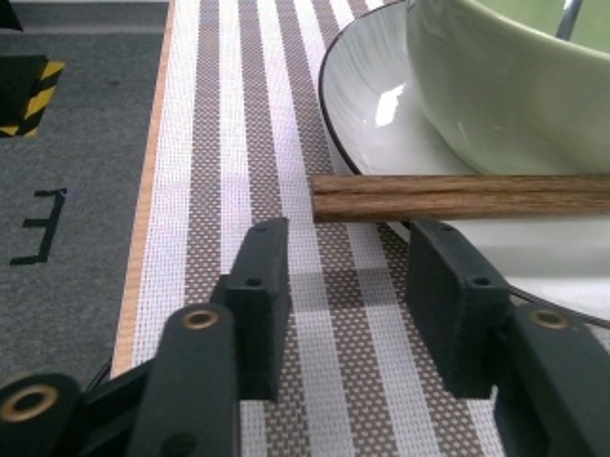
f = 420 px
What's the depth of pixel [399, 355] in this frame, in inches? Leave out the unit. 4.9
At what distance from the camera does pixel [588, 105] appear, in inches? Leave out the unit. 3.9
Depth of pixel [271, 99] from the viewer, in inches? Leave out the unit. 7.6
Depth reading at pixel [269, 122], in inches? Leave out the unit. 7.2
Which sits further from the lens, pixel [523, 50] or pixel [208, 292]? pixel [208, 292]
